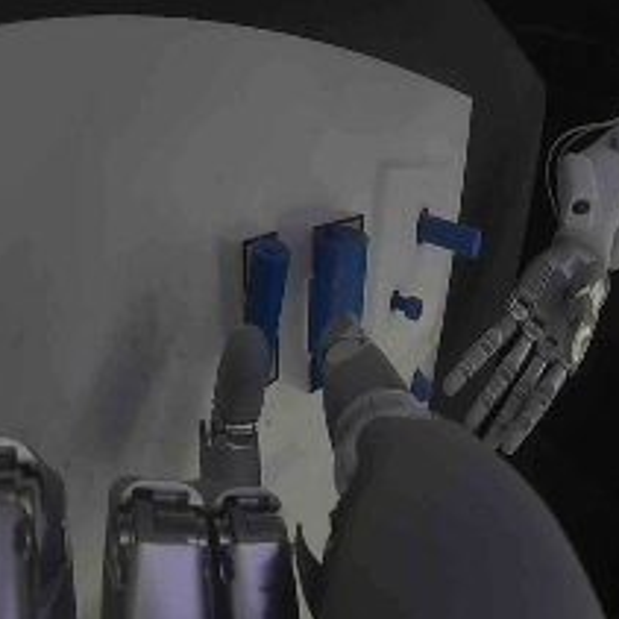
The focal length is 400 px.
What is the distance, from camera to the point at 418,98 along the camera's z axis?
0.27 meters

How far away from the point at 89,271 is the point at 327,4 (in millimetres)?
154

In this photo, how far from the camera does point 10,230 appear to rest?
0.10m

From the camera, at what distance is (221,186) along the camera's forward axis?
161 mm

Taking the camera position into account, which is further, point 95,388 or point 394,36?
point 394,36

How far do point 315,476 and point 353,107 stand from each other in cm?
19.7

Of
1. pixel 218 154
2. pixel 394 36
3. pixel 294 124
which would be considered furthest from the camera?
pixel 394 36

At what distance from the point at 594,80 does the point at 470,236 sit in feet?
3.76

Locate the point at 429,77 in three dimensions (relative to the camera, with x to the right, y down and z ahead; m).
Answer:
(0.089, -0.144, 0.283)

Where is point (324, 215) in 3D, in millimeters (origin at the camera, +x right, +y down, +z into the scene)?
(8, -41, 217)

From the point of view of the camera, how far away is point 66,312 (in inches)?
4.65

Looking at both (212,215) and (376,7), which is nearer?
(212,215)

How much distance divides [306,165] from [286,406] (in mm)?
108

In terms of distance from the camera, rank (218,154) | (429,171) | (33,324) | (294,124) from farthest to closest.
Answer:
(429,171) → (294,124) → (218,154) → (33,324)

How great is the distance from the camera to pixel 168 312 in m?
0.15

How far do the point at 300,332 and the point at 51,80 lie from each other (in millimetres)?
157

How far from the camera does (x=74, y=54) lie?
0.10 m

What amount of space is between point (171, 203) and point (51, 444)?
83 mm

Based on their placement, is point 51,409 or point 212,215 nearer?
point 51,409

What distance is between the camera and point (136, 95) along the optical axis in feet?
0.41

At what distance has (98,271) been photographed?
12.6 centimetres

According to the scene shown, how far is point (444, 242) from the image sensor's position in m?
0.28

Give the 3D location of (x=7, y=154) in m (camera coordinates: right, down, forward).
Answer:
(-0.086, -0.042, 0.095)
